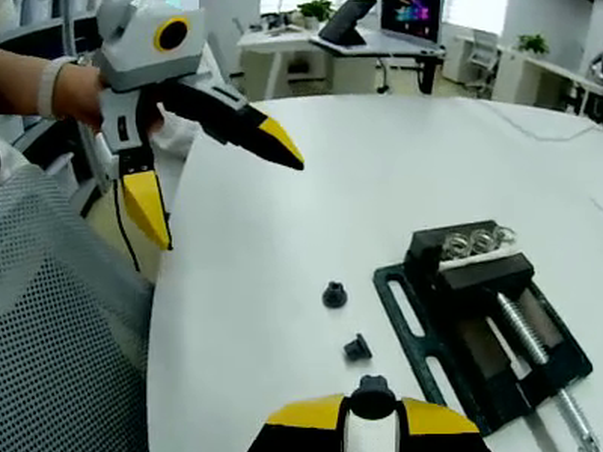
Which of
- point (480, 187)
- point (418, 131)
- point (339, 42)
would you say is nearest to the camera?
point (480, 187)

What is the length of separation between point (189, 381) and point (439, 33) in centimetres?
81.2

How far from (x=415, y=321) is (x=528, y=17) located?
5776mm

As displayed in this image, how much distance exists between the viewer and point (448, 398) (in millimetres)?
164

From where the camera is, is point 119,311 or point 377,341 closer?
point 377,341

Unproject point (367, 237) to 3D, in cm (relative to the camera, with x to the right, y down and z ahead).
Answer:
(6.0, 1.0, 28.8)

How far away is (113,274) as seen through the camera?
0.23 m

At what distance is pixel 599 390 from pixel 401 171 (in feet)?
1.08

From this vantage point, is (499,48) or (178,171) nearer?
(178,171)

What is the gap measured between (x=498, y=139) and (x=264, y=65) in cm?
247.5

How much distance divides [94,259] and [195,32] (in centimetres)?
18.4

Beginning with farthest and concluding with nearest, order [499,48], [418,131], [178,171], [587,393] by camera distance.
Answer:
[499,48] > [178,171] > [418,131] > [587,393]

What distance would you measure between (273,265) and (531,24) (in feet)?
19.06

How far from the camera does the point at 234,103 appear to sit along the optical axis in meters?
0.24

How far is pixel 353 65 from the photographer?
2.79 metres

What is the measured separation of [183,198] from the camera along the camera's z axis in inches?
14.12

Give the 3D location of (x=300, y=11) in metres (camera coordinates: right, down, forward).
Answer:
(-0.126, -2.220, 2.784)

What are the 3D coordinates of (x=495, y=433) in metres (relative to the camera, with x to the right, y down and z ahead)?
(0.113, 0.130, 0.140)

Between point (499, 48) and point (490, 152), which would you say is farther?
point (499, 48)

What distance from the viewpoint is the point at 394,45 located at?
0.70 metres

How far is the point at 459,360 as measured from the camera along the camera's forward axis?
0.569 ft

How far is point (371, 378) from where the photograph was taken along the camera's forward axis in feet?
0.38

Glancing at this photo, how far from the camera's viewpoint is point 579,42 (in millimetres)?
3297
